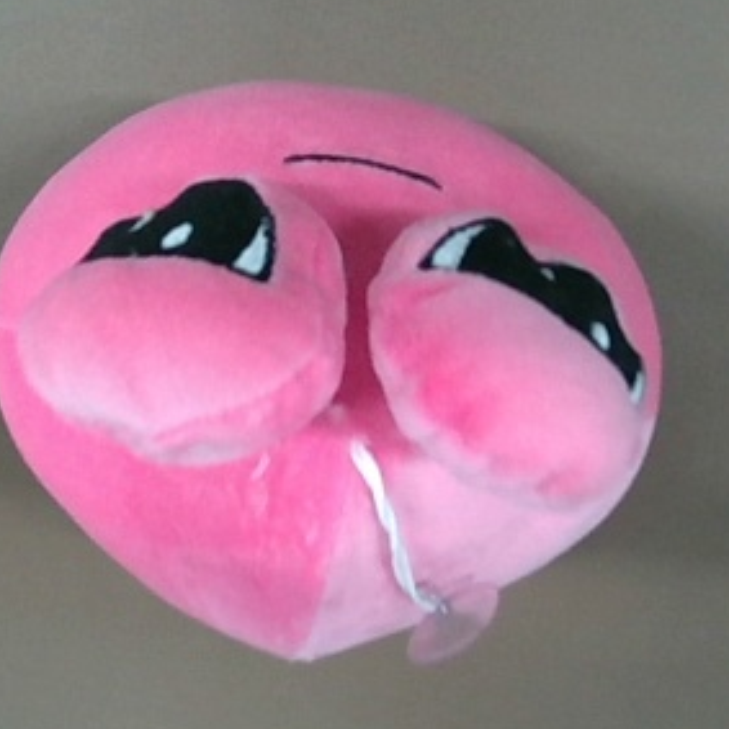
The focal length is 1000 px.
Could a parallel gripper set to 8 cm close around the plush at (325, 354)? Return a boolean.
False

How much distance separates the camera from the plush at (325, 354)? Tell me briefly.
Somewhere near 16.5 cm.

